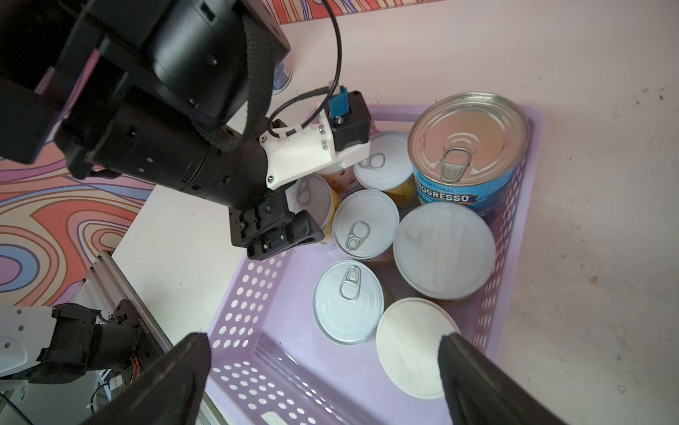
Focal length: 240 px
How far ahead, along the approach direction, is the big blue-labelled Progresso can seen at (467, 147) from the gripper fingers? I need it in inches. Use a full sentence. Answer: Projected onto the approach axis, the distance from the fingertips to the big blue-labelled Progresso can seen at (467, 147) comes to 5.4 inches.
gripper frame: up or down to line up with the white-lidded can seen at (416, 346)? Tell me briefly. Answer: Shift down.
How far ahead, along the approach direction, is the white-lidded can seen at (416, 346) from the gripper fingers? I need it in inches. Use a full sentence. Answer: Projected onto the approach axis, the distance from the fingertips to the white-lidded can seen at (416, 346) comes to 2.5 inches.
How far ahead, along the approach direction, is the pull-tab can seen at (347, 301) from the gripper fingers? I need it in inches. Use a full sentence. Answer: Projected onto the approach axis, the distance from the fingertips to the pull-tab can seen at (347, 301) comes to 4.5 inches.
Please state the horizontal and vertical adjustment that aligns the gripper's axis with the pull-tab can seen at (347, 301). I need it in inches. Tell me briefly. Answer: Go 0.7 inches right and 3.8 inches down.
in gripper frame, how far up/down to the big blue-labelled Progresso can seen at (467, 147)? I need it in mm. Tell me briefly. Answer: It's 45 millimetres up in the gripper's frame.
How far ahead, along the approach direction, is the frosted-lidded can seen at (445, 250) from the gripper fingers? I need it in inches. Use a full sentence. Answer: Projected onto the approach axis, the distance from the fingertips to the frosted-lidded can seen at (445, 250) comes to 3.9 inches.
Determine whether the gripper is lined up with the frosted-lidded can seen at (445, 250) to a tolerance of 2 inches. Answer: no
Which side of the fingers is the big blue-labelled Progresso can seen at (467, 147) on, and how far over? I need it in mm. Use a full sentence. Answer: The side offset from the fingertips to the big blue-labelled Progresso can seen at (467, 147) works out to 114 millimetres right.
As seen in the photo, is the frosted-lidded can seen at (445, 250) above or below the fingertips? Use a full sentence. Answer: The frosted-lidded can seen at (445, 250) appears above the fingertips in the photo.
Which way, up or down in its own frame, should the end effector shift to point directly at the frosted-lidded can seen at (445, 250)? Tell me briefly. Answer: You'd move down.
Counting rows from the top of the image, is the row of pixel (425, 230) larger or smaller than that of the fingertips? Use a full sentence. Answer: The row number is smaller for pixel (425, 230).
